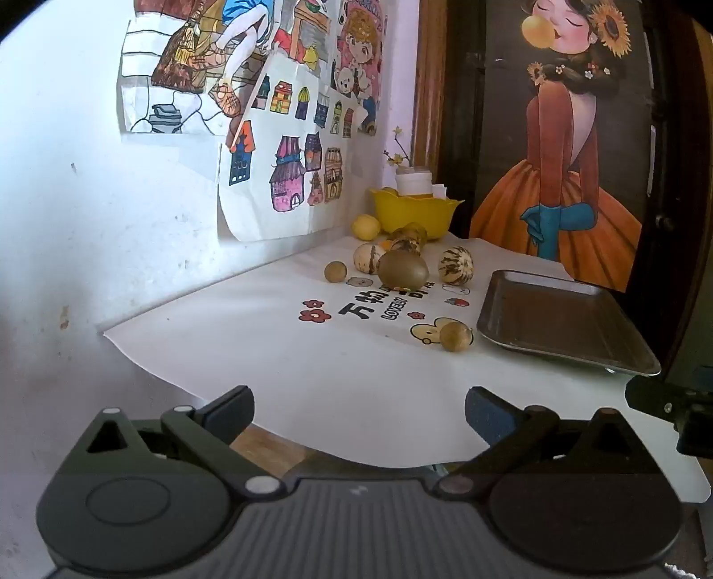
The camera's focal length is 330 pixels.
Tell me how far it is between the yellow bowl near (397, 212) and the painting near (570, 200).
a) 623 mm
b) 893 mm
a
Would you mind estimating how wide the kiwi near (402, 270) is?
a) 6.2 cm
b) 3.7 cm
a
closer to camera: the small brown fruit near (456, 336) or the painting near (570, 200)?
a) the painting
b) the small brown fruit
b
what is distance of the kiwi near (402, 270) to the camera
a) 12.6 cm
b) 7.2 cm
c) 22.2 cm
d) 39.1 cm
d
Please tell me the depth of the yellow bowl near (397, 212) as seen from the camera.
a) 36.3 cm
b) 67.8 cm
b
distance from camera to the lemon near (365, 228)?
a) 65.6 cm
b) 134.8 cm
a
